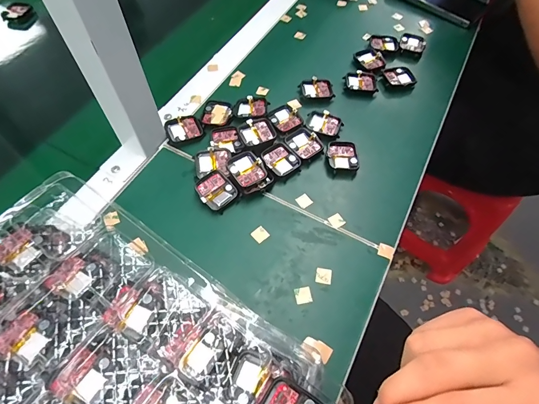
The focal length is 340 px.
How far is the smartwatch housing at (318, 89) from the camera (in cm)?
47.1
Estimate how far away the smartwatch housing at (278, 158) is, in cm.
40.9
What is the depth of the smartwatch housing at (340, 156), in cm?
41.7
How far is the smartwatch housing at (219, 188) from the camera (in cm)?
38.3
